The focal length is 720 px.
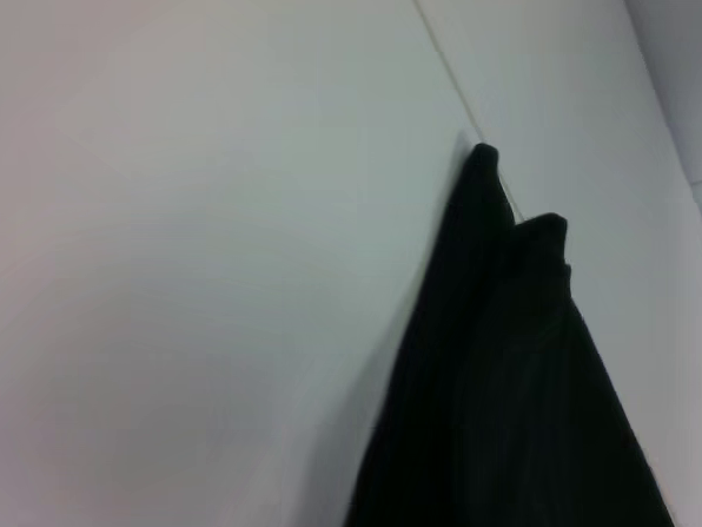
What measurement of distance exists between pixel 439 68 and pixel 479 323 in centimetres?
11.8

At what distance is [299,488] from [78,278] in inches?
3.07

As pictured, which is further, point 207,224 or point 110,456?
point 207,224

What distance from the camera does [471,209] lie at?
30.1 cm

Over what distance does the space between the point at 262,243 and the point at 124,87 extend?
51 mm

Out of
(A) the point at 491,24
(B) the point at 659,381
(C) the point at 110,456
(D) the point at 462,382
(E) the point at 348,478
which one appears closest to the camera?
(C) the point at 110,456

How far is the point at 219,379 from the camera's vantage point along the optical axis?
0.164 m

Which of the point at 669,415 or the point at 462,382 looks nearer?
the point at 462,382

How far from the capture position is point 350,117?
0.792 feet

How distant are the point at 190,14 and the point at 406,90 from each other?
120 mm

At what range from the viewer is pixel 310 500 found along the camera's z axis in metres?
0.181

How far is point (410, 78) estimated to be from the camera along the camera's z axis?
0.290 meters

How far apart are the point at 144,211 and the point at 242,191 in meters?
0.035

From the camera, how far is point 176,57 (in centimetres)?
17.4

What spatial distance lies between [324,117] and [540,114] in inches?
9.74

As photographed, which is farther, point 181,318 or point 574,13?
point 574,13

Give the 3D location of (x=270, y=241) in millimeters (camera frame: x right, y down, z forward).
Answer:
(-21, -6, 190)

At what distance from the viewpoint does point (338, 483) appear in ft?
0.632

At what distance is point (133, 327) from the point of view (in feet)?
0.480

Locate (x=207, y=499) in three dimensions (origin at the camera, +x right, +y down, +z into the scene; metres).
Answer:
(-0.030, 0.050, 0.153)

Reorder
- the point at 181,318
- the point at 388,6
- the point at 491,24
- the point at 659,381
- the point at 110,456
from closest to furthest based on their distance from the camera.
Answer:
the point at 110,456, the point at 181,318, the point at 388,6, the point at 491,24, the point at 659,381

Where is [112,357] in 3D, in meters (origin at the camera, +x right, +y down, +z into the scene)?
(-0.047, 0.018, 0.141)

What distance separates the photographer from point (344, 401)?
0.665ft
